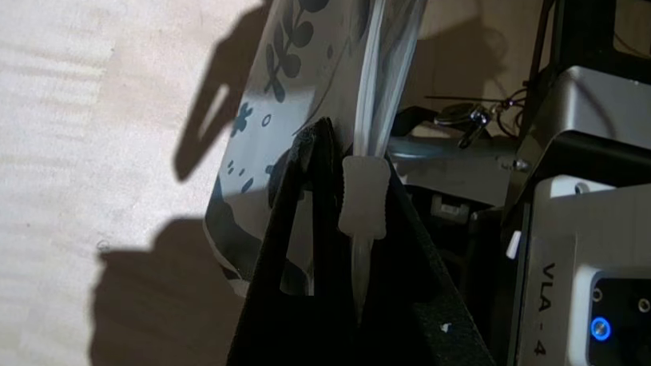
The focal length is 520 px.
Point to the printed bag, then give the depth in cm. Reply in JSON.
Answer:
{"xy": [338, 21], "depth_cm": 14.0}

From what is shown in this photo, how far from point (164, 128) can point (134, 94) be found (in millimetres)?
20

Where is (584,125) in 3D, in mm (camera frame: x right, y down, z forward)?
(185, -42, 385)

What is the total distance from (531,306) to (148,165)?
0.915 feet

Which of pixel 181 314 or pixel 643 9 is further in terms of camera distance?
pixel 643 9

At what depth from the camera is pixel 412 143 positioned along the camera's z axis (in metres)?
0.822

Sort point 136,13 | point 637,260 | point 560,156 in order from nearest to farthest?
point 136,13, point 637,260, point 560,156

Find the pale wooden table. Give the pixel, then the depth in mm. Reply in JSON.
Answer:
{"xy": [17, 141], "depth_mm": 204}

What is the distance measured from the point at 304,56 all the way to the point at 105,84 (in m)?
0.108

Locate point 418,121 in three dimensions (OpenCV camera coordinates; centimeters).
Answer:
(15.1, -10.0, 85.9)

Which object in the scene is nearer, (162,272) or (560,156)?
(162,272)

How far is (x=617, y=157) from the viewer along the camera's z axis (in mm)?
394

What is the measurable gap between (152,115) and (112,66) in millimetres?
28

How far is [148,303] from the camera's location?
20.9 centimetres

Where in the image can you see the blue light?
[601,329]

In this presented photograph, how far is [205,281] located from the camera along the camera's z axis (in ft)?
0.710

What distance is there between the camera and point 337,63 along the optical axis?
0.134 metres

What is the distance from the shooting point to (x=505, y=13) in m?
1.223

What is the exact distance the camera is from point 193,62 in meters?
0.228

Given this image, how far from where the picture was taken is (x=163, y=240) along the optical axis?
0.214 metres
